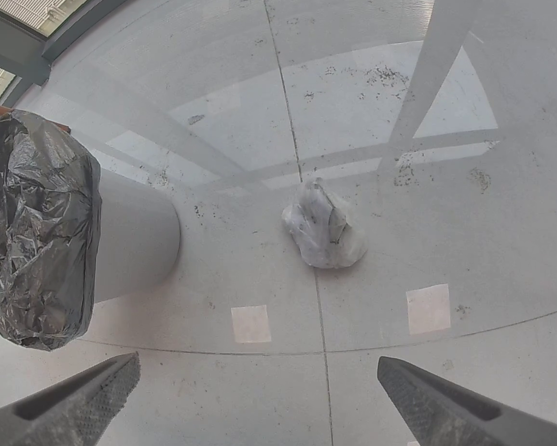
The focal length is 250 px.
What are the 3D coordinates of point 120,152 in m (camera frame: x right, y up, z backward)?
(-0.324, 0.151, -0.454)

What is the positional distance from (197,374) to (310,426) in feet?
0.67

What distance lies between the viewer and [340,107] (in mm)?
348

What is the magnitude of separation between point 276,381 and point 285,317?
0.341 feet

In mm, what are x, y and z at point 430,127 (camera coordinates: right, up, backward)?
(213, 135, -313)

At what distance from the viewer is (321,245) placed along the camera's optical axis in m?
0.28

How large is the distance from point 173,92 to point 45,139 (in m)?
0.31

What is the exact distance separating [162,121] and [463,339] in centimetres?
60.5

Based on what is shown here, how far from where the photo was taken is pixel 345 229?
251 millimetres

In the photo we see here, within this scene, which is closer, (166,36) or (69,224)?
(69,224)

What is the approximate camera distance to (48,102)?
0.59m

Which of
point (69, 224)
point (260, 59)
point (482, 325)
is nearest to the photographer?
point (69, 224)

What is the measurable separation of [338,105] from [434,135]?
14.2 cm

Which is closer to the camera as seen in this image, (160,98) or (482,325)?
(482,325)

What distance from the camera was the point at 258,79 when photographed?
15.23 inches

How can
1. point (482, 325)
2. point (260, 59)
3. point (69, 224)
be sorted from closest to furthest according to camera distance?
point (69, 224)
point (482, 325)
point (260, 59)

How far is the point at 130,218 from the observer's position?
28.1 centimetres

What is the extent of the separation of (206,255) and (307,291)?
0.543 ft

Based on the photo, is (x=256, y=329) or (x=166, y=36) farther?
(x=166, y=36)

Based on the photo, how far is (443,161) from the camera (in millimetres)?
305

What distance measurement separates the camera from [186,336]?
1.243ft

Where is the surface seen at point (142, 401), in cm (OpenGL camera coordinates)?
(-27.5, -36.2, -39.4)

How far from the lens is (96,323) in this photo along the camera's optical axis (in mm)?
438
